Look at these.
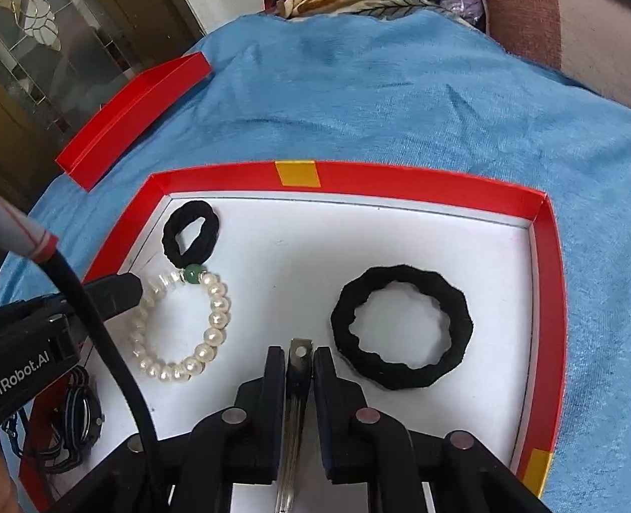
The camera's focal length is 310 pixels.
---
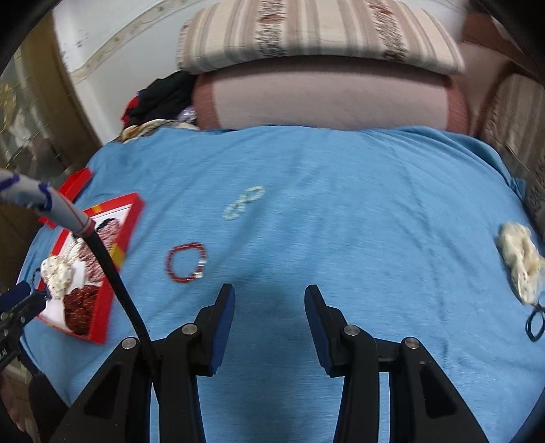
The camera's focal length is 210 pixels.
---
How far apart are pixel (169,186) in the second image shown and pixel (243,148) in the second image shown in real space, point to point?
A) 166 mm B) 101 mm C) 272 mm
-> A
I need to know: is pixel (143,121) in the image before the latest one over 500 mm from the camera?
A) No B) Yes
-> A
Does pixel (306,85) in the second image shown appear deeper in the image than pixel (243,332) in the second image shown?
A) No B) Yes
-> B
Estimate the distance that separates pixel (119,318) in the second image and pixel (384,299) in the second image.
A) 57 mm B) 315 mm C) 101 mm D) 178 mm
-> B
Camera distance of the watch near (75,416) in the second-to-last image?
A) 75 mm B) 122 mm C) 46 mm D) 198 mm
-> B
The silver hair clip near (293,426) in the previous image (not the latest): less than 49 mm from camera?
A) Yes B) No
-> B
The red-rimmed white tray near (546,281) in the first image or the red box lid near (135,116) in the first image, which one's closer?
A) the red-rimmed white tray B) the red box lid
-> A
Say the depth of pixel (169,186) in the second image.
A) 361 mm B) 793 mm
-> A
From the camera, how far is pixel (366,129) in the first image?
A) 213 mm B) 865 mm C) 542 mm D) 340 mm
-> A
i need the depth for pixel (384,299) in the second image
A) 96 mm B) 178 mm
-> B
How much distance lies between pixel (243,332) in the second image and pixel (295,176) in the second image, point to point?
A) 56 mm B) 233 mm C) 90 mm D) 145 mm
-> B
